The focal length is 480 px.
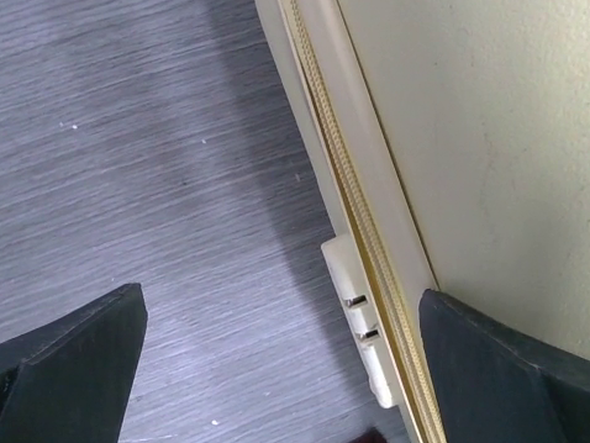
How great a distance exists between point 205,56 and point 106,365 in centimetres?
18.8

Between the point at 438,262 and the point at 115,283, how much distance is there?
0.192 meters

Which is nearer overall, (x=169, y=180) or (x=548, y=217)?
(x=548, y=217)

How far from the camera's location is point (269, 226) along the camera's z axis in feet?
0.912

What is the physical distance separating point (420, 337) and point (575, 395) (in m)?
0.084

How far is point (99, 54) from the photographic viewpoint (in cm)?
24.8

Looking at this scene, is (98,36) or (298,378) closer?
(98,36)

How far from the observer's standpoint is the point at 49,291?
25.9cm

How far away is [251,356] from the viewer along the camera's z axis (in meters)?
0.287

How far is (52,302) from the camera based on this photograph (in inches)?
10.23

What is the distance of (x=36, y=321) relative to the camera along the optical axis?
259 mm

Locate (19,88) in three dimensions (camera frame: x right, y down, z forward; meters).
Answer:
(-0.139, -0.067, 0.243)

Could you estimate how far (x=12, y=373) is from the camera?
0.079 m

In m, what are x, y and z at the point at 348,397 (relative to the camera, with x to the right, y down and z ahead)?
(0.034, 0.113, 0.304)

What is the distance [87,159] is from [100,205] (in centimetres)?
2.5

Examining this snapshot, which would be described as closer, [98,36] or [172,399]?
[98,36]

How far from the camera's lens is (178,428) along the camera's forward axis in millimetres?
284

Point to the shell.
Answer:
[514, 116]
